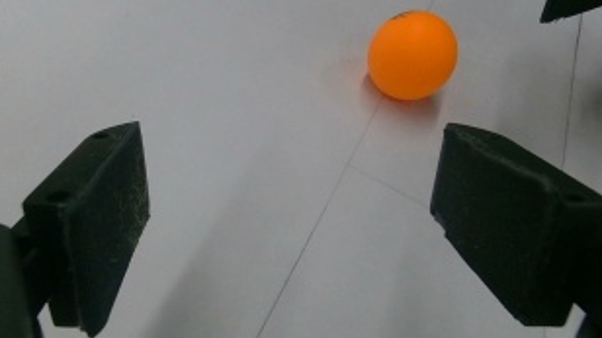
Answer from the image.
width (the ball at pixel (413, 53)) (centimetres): 4.0
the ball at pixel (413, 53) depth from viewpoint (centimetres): 18.4
